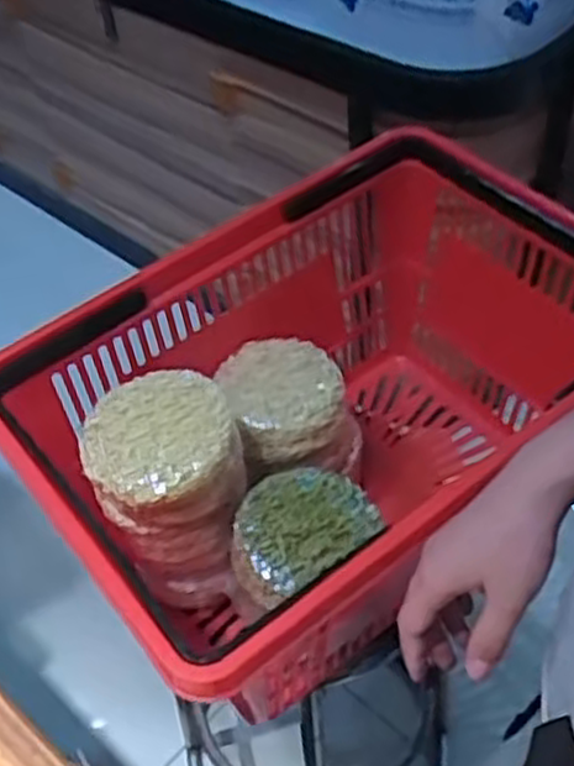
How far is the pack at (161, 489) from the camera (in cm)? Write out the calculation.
Edge pixels: (173, 368), (175, 607)
Actual size: about 19.4 cm
Apparent size = sqrt((175 - 173)^2 + (607 - 368)^2) = 239 px
Focal length: about 900 px
Depth = focal length * actual size / apparent size = 900 * 19.4 / 239 = 73.1 cm
